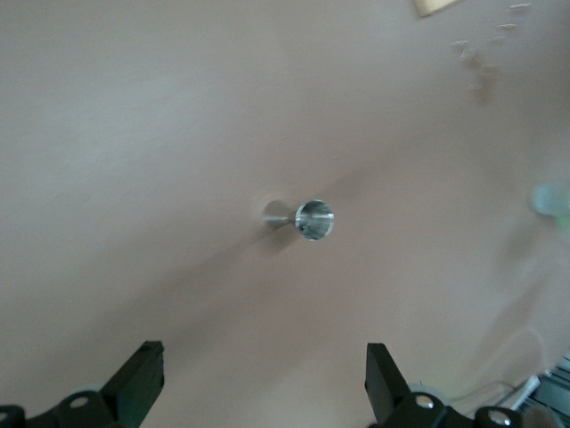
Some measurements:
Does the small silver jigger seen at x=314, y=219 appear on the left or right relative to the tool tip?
Right
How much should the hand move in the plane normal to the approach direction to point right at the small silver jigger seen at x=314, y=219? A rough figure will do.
4cm to the right, 4cm up
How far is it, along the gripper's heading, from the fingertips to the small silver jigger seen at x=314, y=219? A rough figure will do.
Approx. 25cm
